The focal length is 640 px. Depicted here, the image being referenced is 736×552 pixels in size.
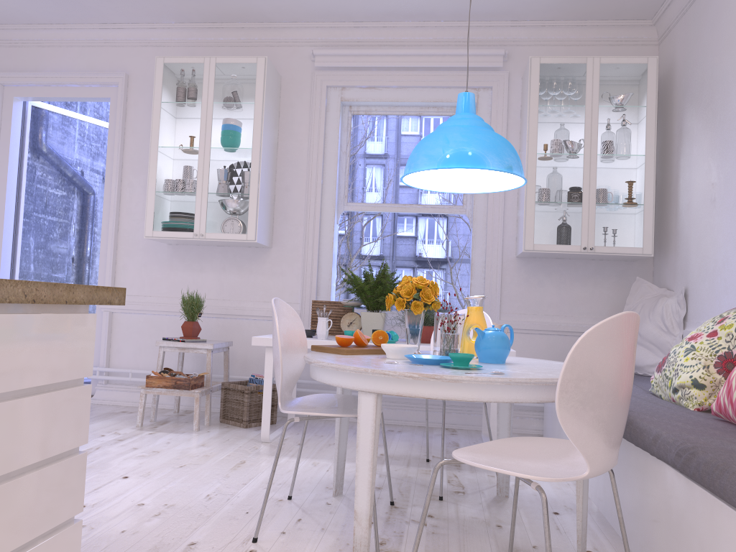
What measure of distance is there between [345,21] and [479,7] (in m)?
0.99

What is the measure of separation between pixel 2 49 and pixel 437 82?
3.51 meters

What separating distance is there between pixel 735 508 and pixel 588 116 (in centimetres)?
315

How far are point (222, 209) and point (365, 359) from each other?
241 centimetres

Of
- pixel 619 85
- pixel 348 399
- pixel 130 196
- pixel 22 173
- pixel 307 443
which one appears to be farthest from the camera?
pixel 22 173

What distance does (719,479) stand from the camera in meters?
1.56

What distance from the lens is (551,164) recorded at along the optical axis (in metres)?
4.19

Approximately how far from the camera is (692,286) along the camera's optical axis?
3742 mm

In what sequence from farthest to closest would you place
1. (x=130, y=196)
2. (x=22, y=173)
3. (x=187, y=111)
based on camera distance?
(x=22, y=173) > (x=130, y=196) > (x=187, y=111)

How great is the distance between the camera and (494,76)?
465cm

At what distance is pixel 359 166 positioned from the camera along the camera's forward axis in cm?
489

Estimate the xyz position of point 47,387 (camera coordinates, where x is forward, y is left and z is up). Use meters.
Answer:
(1.36, 0.68, -0.24)

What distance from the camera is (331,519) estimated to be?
2460 millimetres

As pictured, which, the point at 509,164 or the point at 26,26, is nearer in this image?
the point at 509,164

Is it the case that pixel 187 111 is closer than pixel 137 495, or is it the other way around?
pixel 137 495

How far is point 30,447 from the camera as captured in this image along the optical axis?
4.18 ft

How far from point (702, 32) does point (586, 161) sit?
0.96 metres

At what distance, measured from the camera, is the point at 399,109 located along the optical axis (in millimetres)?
4862

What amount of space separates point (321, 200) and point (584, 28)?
2.27 metres

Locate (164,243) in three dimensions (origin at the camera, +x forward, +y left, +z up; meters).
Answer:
(4.89, 1.56, 0.25)

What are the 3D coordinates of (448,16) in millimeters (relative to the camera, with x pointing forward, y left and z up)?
(4576, -575, 1860)

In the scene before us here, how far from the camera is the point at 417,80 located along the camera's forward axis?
4.72 metres

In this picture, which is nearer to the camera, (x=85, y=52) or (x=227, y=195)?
(x=227, y=195)
